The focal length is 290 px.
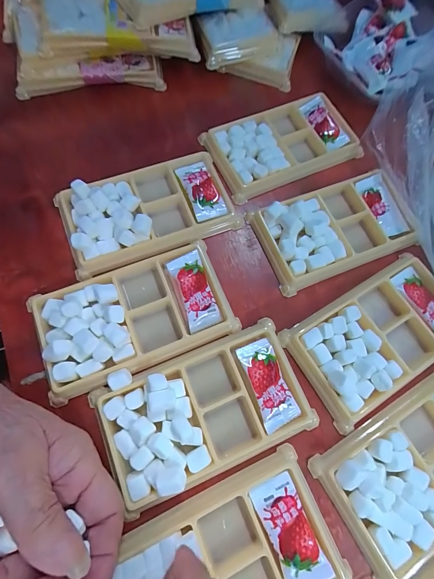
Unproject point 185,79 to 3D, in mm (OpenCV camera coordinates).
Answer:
(-31, -209, 293)

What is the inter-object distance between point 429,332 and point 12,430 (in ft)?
0.887

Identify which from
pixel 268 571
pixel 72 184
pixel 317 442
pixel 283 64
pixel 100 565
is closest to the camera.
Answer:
pixel 100 565

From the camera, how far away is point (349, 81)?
11.59 inches

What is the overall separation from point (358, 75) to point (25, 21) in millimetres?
325

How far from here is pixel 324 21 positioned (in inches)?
12.06

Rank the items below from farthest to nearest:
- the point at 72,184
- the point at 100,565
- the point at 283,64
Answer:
the point at 283,64 > the point at 72,184 > the point at 100,565

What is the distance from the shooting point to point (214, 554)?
17.9cm

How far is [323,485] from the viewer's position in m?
0.190

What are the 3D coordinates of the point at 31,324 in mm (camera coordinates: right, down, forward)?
(-135, 26, 213)

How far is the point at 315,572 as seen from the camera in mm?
170

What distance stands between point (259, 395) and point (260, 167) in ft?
0.610

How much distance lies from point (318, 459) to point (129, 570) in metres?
0.129

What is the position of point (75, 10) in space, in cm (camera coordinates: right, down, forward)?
(-12.9, -25.4, 26.8)

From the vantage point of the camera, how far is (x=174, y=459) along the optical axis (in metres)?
0.181

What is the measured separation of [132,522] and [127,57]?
0.382 m

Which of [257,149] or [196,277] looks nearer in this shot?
[196,277]

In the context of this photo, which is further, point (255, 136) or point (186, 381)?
point (255, 136)

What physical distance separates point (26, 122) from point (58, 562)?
32.8cm

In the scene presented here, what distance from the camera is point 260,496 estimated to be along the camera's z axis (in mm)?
185

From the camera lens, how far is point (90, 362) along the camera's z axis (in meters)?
0.198

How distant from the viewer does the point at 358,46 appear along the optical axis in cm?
29.6

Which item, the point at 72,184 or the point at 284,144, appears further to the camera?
the point at 284,144
